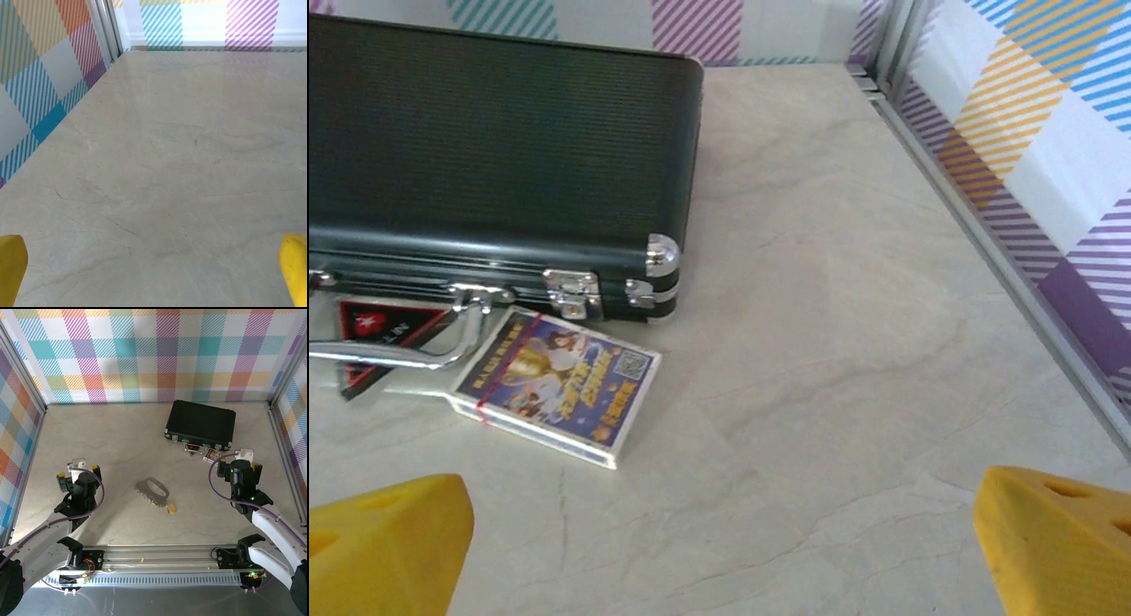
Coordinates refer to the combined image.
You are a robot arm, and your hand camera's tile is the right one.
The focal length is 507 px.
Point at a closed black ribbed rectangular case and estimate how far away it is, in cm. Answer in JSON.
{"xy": [489, 141], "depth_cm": 28.3}
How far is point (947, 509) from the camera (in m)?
0.247
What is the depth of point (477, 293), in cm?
26.4
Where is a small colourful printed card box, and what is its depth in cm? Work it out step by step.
Location: (560, 382)
Endpoints: (480, 353), (637, 412)
Size in the image = sqrt((637 - 480)**2 + (412 - 353)**2) = 168 px
Physical size ~ 8.6 cm
Depth = focal length * physical size / size in the image = 507 * 8.6 / 168 = 26.0 cm
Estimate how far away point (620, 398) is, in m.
0.247
